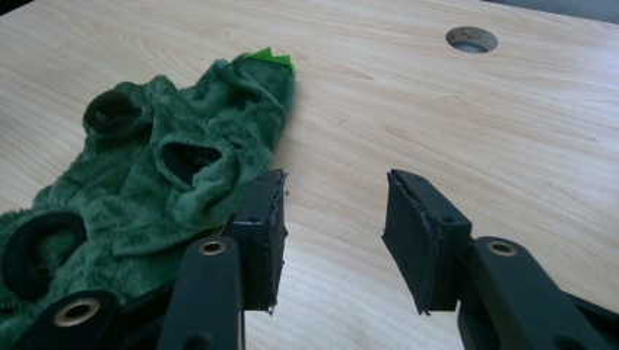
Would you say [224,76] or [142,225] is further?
[224,76]

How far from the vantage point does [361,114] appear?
0.860 feet

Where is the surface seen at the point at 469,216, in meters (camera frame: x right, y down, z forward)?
(0.101, 0.027, 0.200)

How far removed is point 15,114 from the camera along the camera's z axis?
292mm

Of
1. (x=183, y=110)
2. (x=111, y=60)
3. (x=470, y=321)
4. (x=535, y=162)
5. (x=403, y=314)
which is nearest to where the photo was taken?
(x=470, y=321)

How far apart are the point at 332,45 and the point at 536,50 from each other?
195mm

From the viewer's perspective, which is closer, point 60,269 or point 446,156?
point 60,269

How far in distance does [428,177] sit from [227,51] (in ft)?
0.79

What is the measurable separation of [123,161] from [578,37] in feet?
1.38

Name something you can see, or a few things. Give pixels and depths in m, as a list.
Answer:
- small bright-green tag [270, 57]: 0.269 m

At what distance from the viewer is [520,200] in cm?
20.4

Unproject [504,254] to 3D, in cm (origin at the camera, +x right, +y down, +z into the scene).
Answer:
(4.0, 1.6, 6.5)

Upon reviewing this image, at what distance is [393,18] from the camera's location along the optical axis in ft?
1.15

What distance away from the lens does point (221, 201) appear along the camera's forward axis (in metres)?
0.19

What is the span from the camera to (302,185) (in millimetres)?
222

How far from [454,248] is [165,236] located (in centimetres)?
15.8

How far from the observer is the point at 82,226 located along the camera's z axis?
19.1 centimetres

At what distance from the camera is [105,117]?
0.22m
